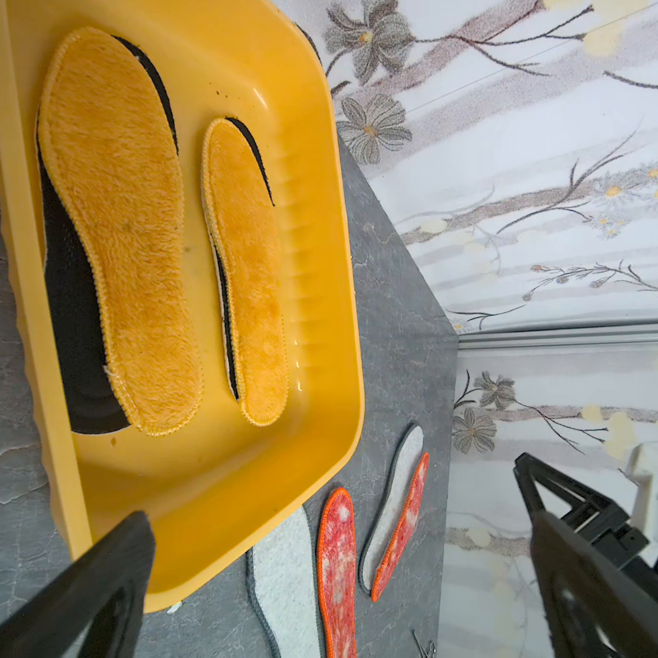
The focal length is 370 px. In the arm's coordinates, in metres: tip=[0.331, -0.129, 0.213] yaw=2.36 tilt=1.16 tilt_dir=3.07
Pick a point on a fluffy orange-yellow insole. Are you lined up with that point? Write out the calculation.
Fluffy orange-yellow insole: pixel (104, 135)
Going straight down, the gripper lands at: (20, 463)
Gap right in the picture ≈ 0.006 m
Gap up in the picture ≈ 0.170 m
Picture right, in the arm's axes = (cos(yaw), sin(yaw)) = (cos(2.36), sin(2.36)) = (-0.710, 0.704)
Picture up, in the arm's axes = (-sin(yaw), cos(yaw)) = (-0.704, -0.710)
Move = gap right × picture right + gap up × picture up = 0.006 × (-0.710, 0.704) + 0.170 × (-0.704, -0.710) = (-0.124, -0.116) m
New position = tip + move = (0.331, -0.129) + (-0.124, -0.116) = (0.207, -0.245) m
Distance to move = √((-0.124)² + (-0.116)²) = 0.170 m
Lined up (within 0.02 m)? 0.170 ≥ 0.02, so no
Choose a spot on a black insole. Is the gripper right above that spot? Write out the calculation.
Black insole: pixel (97, 414)
Going straight down, the gripper lands at: (20, 463)
Gap right in the picture ≈ 0.026 m
Gap up in the picture ≈ 0.023 m
Picture right, in the arm's axes = (cos(yaw), sin(yaw)) = (cos(2.36), sin(2.36)) = (-0.710, 0.704)
Picture up, in the arm's axes = (-sin(yaw), cos(yaw)) = (-0.704, -0.710)
Move = gap right × picture right + gap up × picture up = 0.026 × (-0.710, 0.704) + 0.023 × (-0.704, -0.710) = (-0.035, 0.002) m
New position = tip + move = (0.331, -0.129) + (-0.035, 0.002) = (0.296, -0.127) m
Distance to move = √((-0.035)² + 0.002²) = 0.035 m
Lined up (within 0.02 m)? 0.035 ≥ 0.02, so no
